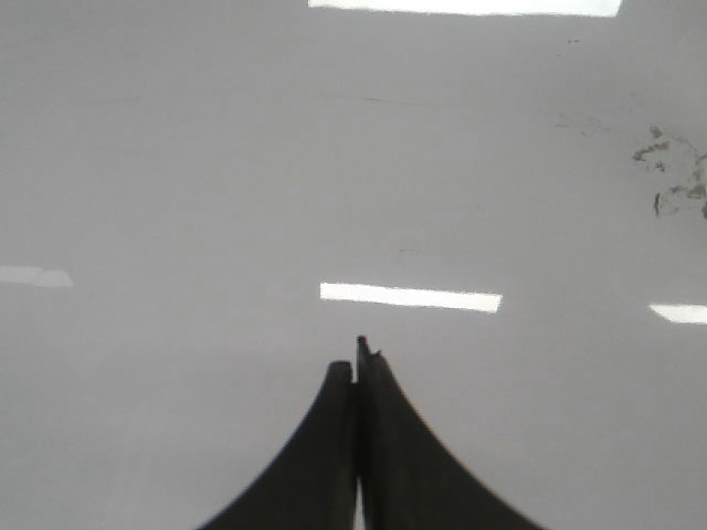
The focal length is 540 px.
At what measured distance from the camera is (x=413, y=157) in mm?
347

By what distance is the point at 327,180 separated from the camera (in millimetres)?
347

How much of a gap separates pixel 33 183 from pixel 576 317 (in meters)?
0.350

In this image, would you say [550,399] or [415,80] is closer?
[550,399]

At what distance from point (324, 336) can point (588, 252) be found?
0.170 m

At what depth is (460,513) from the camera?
6.2 cm

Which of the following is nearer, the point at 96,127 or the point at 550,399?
the point at 550,399

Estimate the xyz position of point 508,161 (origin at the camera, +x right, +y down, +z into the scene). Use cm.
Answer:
(10.0, -5.7, 34.4)

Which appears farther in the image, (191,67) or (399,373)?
(191,67)

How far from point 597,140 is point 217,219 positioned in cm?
24.4

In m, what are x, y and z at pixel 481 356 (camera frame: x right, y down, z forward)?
(0.080, 0.063, 0.331)

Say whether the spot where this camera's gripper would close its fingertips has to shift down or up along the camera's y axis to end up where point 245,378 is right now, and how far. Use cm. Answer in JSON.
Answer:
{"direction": "down", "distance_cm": 4.5}

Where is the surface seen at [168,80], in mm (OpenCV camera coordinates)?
(-119, -113, 358)

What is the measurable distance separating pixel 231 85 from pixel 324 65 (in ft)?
0.203

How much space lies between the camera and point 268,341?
0.336 m

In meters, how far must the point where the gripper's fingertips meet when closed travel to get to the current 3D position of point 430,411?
0.226

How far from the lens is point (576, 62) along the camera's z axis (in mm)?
349

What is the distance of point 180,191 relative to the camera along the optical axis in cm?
34.9

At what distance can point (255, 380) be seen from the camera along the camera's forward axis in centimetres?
33.3

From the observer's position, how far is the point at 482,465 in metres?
0.324

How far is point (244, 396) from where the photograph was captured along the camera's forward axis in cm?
33.2

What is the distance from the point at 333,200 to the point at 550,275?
14.2 centimetres

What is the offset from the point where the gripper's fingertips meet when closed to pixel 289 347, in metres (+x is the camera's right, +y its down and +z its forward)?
(-0.040, 0.027, 0.218)

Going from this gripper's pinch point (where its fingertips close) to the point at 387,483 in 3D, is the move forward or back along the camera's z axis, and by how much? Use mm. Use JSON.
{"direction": "back", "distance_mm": 45}

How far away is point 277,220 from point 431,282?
104mm
